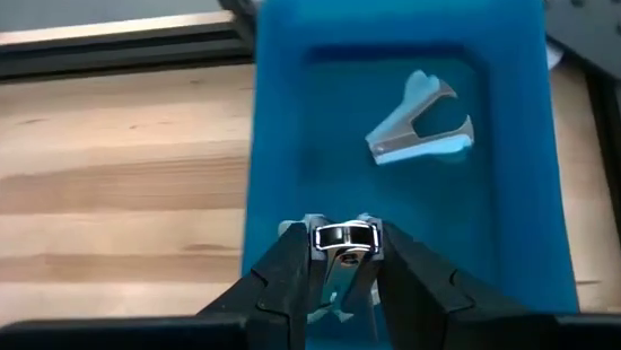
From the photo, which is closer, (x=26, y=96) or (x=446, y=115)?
(x=446, y=115)

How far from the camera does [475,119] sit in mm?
206

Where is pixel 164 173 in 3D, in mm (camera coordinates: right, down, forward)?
(-95, -1, 236)

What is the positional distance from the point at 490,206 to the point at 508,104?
0.180 ft

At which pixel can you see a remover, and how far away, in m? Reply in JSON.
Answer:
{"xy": [341, 245], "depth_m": 0.090}

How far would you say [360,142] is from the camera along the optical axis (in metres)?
0.219

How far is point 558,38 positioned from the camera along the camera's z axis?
196 millimetres

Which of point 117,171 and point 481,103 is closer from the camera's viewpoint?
point 481,103

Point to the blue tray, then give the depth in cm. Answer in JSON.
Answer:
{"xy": [283, 119], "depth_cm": 20.0}

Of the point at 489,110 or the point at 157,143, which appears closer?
the point at 489,110

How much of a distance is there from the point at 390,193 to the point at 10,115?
27.4 centimetres

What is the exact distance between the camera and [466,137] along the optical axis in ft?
0.622

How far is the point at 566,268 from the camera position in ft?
0.454

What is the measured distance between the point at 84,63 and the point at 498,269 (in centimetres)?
29.3

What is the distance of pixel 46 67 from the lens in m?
0.255

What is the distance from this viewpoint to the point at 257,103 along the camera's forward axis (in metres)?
0.165

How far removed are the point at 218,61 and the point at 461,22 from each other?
0.153 metres

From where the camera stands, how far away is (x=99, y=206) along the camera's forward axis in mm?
237

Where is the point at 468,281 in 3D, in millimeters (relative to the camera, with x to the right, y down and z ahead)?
(30, 20, 69)
